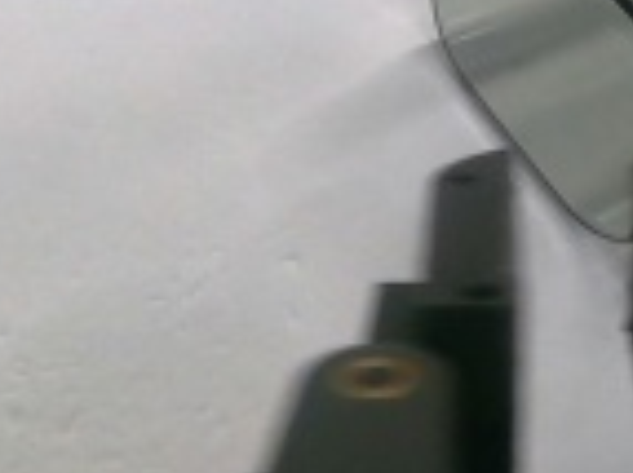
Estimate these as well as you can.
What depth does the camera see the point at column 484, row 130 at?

Estimated at 16.7 cm.

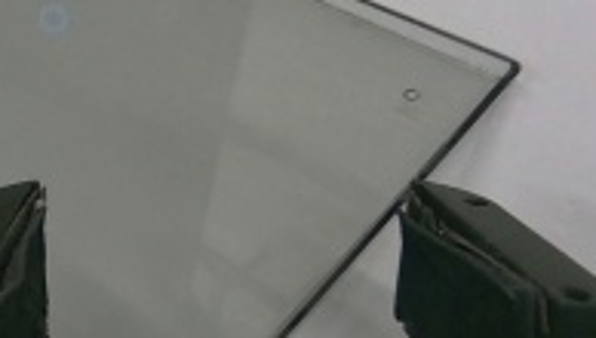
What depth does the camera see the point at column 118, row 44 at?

Estimated at 17.3 cm.

